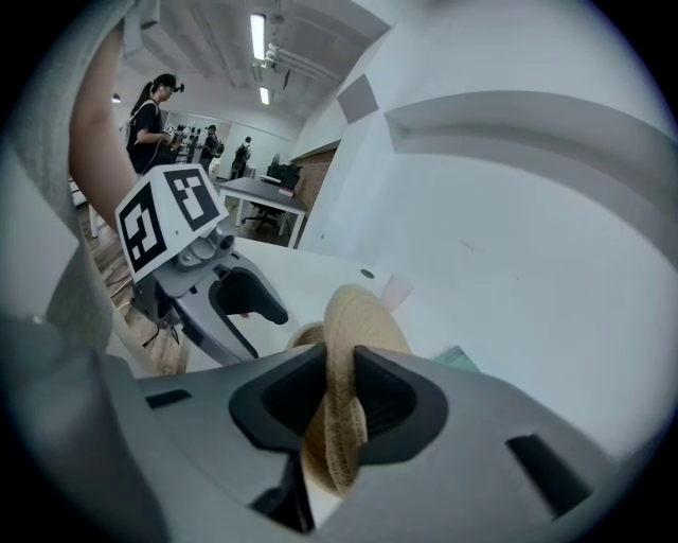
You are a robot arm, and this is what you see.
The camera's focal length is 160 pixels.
Measured from the camera, pixel (231, 189) sits behind pixel (440, 298) by 28.3 inches.
The estimated depth of pixel (356, 200) from the camera is 33.6 inches.
Of the woven lid at (352, 318) and pixel (321, 365), the more distant from the viewpoint is the woven lid at (352, 318).
Taking depth into account, pixel (356, 200) and the woven lid at (352, 318) are 33.2 inches apart.
Between pixel (307, 295) and pixel (376, 185), the one that lies farther from the camera is pixel (376, 185).
Measured from the camera, pixel (417, 347) is 14.9 inches away.
